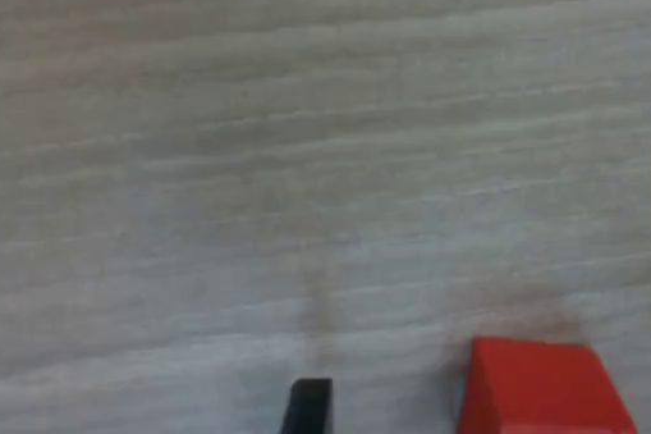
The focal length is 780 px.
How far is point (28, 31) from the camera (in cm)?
13.3
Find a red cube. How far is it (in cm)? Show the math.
Position in the image: (539, 389)
Edges: (464, 385), (614, 385)
Size in pixels = 614 − 464 = 150 px
Physical size ≈ 2.9 cm
Depth = focal length × physical size ÷ size in pixels = 780 × 2.9 ÷ 150 = 15.1 cm
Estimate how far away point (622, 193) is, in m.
0.152
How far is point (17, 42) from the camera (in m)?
0.133
